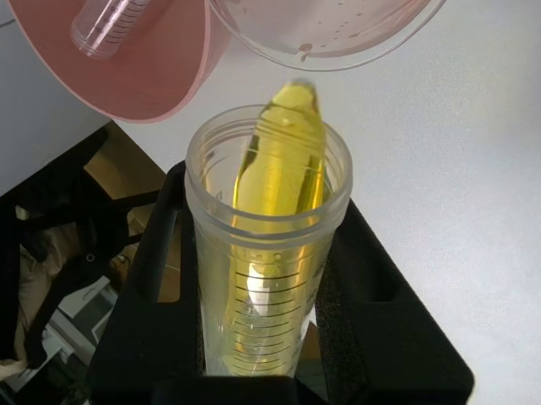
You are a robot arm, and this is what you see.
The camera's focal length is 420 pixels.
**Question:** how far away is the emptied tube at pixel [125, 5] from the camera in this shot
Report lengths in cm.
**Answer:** Roughly 22.8 centimetres from the viewpoint.

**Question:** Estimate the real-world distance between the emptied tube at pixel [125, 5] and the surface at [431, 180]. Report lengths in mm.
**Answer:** Approximately 206 millimetres.

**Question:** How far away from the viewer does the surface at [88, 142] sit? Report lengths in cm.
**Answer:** It's 108.2 centimetres away.

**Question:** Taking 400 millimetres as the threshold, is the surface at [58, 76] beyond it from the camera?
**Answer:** no

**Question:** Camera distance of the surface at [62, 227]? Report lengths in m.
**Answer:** Approximately 1.020 metres.

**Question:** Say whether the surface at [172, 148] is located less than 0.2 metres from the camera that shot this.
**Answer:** no

